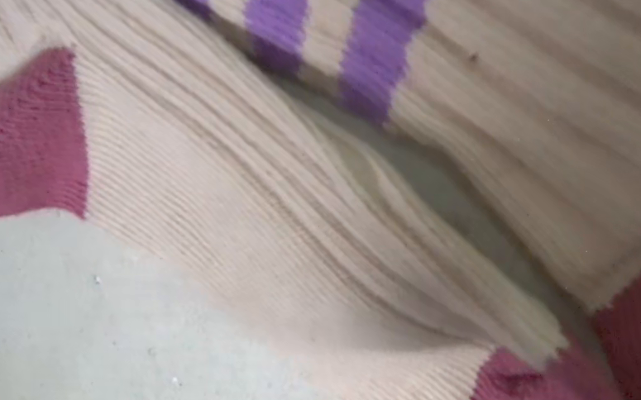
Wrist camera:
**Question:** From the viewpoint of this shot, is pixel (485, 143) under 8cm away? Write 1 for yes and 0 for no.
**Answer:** 0

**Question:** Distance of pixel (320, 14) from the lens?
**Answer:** 11.0cm.

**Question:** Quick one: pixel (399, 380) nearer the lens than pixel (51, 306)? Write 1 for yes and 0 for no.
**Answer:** 1

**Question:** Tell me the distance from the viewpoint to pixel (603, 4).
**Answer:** 8.8cm.

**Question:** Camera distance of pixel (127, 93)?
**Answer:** 14.0cm.

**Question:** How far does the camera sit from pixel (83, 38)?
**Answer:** 14.0cm.

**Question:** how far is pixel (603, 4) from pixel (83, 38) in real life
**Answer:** 11.2cm.

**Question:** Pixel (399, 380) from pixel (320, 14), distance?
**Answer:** 7.8cm.

